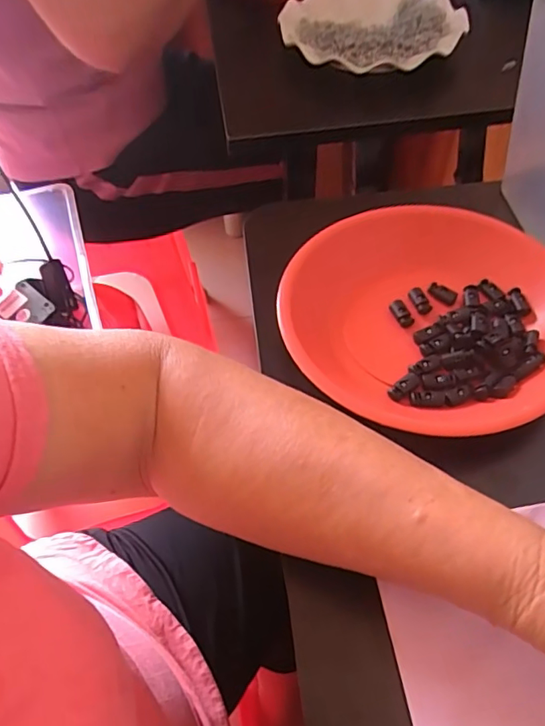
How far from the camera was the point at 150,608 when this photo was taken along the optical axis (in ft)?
1.346

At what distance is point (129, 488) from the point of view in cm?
28.7

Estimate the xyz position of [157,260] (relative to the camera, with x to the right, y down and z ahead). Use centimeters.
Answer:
(-20.9, -17.3, 99.1)

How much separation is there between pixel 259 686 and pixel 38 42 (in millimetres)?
895

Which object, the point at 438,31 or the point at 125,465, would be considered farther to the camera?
the point at 438,31

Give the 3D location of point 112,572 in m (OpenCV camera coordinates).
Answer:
(-0.139, 0.185, 0.426)

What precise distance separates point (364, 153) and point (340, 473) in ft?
2.094

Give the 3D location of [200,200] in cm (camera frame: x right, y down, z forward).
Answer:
(-11.9, -25.4, 91.3)

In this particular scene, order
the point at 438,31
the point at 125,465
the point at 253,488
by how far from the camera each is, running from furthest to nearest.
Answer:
the point at 438,31 > the point at 125,465 > the point at 253,488

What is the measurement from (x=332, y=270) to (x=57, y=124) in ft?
1.755

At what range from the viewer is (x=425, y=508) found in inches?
8.33

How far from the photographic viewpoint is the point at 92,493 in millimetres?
269

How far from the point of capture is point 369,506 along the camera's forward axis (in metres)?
0.220

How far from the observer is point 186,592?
0.441m

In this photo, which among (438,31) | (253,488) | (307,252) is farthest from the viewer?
(438,31)

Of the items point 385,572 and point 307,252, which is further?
point 307,252

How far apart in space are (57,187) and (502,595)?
2.428 feet

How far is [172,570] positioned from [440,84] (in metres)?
0.545

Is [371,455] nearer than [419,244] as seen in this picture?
Yes

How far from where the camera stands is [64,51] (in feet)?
2.127

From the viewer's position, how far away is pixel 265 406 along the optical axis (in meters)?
0.257

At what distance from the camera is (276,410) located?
0.840 ft

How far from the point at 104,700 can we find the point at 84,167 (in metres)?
0.729
